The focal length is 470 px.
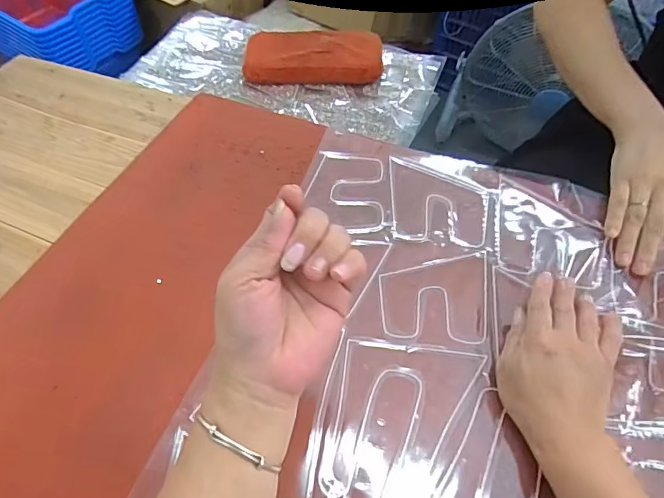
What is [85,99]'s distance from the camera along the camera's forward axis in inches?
25.74

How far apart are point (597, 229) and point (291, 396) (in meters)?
0.377

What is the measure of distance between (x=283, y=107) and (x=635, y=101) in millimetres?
528

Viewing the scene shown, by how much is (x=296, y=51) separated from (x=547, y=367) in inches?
28.59

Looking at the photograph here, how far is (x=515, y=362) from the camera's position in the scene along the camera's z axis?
1.301ft

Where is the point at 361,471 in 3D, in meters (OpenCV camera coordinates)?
(0.022, 0.172, 0.369)

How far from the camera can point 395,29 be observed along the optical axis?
1.674m

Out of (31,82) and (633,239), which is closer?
(633,239)

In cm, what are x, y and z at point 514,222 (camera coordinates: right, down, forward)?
(18.7, -2.7, 50.9)

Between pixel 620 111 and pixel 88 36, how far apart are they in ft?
5.328

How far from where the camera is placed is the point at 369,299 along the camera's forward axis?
461mm

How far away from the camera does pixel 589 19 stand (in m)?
0.600

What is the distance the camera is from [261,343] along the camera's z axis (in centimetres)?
26.3

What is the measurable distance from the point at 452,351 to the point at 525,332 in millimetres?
64

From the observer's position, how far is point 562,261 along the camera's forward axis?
0.489m

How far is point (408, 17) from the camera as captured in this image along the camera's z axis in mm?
1658

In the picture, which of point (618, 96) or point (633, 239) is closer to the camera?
point (633, 239)

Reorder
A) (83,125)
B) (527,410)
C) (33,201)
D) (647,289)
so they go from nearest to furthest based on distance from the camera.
(527,410)
(647,289)
(33,201)
(83,125)

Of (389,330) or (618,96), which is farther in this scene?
(618,96)

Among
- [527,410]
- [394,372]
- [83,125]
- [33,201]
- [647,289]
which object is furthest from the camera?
[83,125]

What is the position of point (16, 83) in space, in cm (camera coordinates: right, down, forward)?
(-48.0, -25.1, 67.7)

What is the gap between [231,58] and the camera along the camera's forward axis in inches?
37.41

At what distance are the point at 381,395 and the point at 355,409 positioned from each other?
2.5 cm
